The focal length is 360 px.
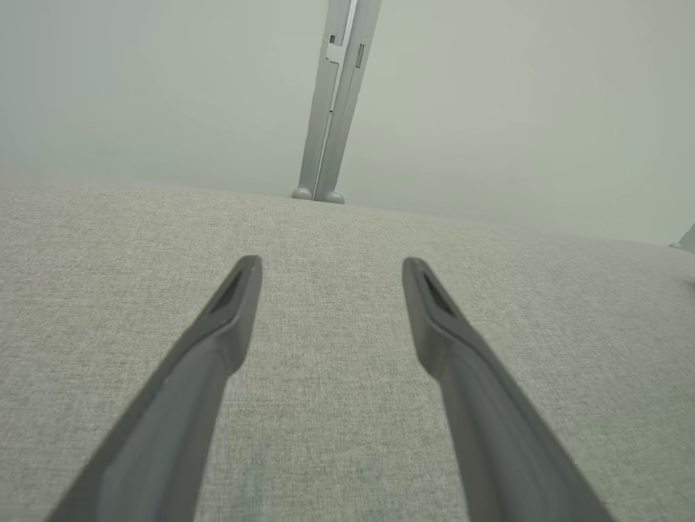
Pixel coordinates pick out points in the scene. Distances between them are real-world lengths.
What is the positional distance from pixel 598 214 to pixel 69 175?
1007mm

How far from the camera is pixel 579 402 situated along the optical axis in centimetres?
22.2

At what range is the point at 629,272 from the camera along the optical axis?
0.399m

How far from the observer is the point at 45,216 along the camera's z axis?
0.246m

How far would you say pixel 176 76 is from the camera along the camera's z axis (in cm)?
52.5

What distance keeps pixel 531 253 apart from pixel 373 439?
289 mm

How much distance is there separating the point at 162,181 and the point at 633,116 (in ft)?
3.028

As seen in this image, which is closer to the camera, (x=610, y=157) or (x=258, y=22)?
(x=258, y=22)

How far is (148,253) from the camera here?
0.235 meters

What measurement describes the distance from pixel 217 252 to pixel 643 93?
2.800 ft

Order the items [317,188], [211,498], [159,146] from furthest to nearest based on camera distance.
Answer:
[317,188] → [159,146] → [211,498]

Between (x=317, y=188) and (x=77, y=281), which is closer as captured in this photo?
(x=77, y=281)

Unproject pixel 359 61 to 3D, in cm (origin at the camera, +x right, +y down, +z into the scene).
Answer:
(2.0, -32.6, 56.2)

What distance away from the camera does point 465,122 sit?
65.7 cm

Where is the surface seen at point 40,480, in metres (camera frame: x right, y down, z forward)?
(-0.118, 0.085, 0.124)

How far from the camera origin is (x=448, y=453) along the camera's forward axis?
0.176 m

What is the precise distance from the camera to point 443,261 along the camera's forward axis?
0.316 meters

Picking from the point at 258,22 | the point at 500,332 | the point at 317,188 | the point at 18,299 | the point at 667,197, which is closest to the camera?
the point at 18,299

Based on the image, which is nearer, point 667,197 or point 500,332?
point 500,332

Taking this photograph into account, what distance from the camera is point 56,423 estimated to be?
14.0 centimetres

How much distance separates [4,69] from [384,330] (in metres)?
0.689

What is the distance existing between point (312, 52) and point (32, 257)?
1.618 feet

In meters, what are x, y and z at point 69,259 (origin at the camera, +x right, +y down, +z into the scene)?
(-0.181, -0.001, 0.213)
